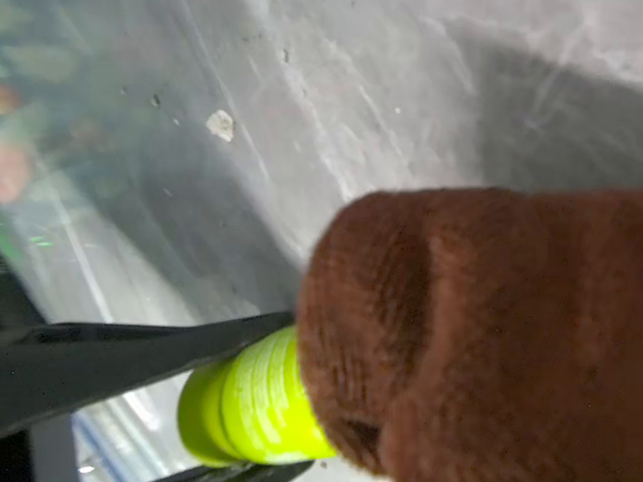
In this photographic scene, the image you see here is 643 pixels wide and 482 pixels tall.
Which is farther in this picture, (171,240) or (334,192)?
(171,240)

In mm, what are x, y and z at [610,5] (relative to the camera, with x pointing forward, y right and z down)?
(61, 43, -33)

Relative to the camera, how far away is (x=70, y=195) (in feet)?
0.860

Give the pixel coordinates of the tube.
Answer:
(256, 404)

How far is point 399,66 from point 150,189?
0.421 ft

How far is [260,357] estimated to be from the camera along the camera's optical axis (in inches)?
5.68

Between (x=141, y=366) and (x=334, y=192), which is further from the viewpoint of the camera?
(x=141, y=366)

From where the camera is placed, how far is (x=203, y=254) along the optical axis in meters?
0.189

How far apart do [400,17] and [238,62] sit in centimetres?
5.6

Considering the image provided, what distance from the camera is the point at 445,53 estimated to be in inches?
3.39

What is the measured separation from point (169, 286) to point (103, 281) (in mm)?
68

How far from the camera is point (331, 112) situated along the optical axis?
115 mm

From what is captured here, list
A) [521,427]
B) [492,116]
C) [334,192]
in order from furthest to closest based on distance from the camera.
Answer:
[334,192] > [492,116] > [521,427]

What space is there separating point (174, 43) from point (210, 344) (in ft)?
0.270

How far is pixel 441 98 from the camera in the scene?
9.1 centimetres

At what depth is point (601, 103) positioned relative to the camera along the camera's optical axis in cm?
6.8

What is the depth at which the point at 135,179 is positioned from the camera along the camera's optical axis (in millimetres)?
205

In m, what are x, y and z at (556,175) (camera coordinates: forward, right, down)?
(0.079, 0.041, -0.010)
